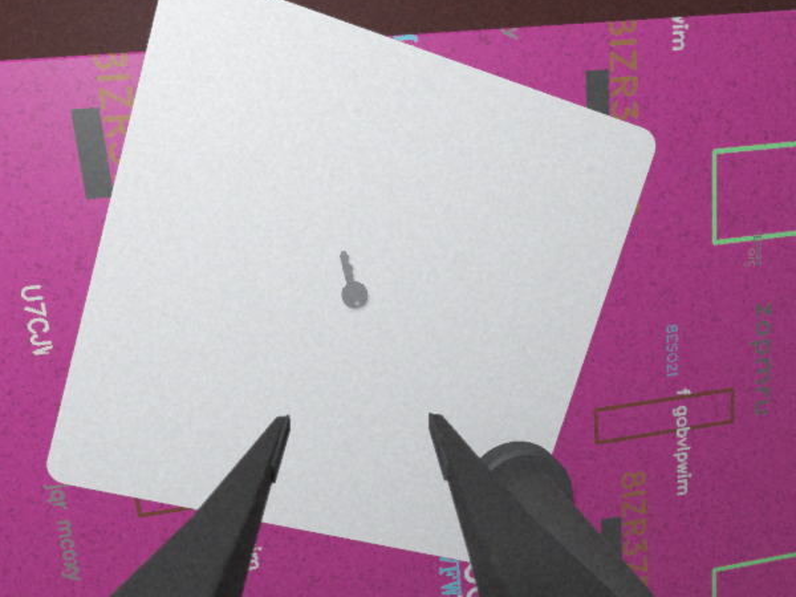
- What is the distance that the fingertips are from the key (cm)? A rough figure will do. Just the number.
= 29
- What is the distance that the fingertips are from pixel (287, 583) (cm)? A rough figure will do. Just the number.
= 39
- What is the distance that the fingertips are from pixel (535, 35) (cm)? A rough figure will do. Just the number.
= 38
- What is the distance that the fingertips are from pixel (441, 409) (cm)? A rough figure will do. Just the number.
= 33
